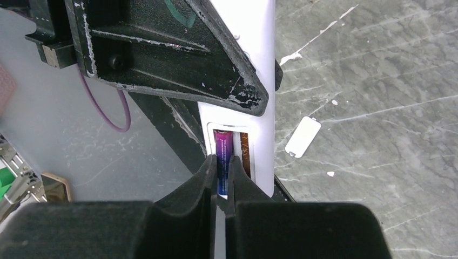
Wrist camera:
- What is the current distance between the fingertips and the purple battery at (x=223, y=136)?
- Roughly 20 millimetres
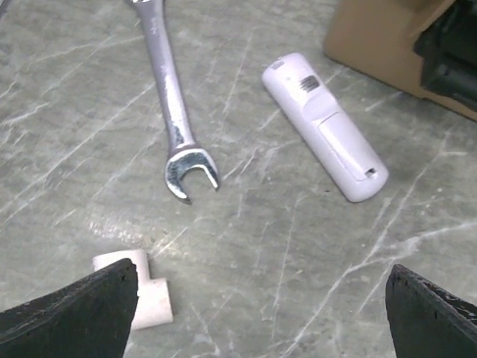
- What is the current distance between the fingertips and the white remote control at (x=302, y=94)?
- Roughly 247 millimetres
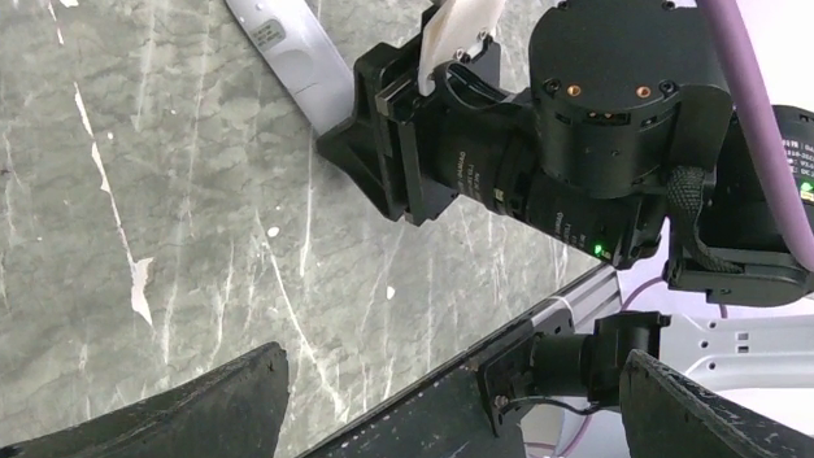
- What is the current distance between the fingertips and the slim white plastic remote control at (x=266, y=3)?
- Roughly 274 millimetres
